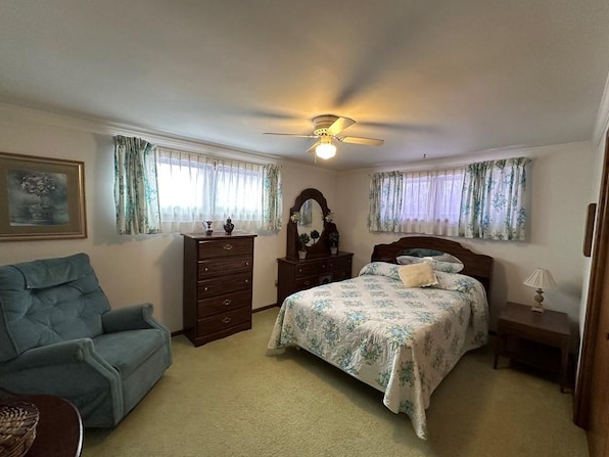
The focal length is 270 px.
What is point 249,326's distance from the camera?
3507 millimetres

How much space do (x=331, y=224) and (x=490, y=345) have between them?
9.43 feet

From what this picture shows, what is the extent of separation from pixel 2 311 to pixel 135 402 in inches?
42.5

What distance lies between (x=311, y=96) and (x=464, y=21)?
988 millimetres

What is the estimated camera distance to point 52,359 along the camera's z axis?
1750 mm

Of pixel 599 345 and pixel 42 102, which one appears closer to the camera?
pixel 599 345

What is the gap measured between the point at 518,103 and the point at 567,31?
2.87 feet

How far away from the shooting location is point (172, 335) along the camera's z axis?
330cm

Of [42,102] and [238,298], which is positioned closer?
[42,102]

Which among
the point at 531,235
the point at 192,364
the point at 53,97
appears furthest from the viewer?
the point at 531,235

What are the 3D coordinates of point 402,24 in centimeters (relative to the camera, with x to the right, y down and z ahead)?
(43, -89, 119)

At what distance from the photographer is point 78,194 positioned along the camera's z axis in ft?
8.54

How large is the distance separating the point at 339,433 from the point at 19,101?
3548 mm

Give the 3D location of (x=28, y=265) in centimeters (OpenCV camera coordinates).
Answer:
(-215, 29, 210)

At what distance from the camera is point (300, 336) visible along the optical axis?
8.74 ft

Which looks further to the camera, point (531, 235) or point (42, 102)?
point (531, 235)

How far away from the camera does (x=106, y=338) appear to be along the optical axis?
7.27 ft

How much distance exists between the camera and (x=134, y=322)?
2.40 m

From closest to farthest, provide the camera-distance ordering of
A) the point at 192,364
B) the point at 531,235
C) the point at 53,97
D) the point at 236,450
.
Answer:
the point at 236,450
the point at 53,97
the point at 192,364
the point at 531,235

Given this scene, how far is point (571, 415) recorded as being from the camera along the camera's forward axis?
6.72ft

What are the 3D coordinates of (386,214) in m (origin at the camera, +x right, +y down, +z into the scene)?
(1.35, -0.23, 4.43)

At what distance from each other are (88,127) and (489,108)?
3550 mm

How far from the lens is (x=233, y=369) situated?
2.60m
